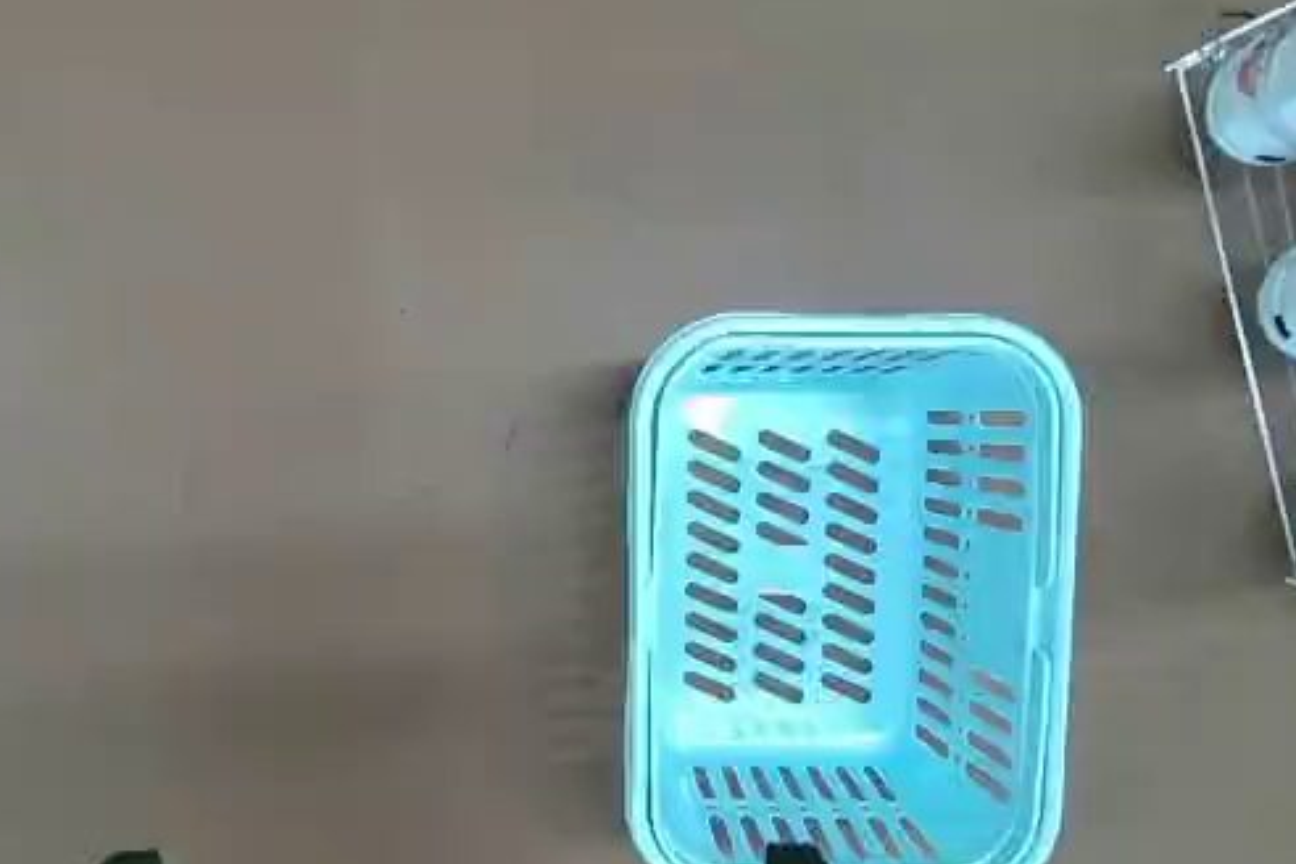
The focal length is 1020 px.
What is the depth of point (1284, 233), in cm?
59.0
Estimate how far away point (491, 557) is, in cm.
61.7
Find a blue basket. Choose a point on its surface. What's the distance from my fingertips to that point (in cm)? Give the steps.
Where the fingertips would meet: at (474, 854), depth ≈ 15.6 cm
Blue basket: at (852, 486), depth ≈ 60.5 cm
Forward = object depth - fingertip depth = 60.5 - 15.6 = 44.9 cm
Right of the fingertips ≈ 19.9 cm
Down from the fingertips ≈ -6.1 cm
Straight-line distance = √(forward² + right² + down²) = √(44.9² + 19.9² + (-6.1)²) = 49.5 cm
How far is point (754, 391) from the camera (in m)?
0.60
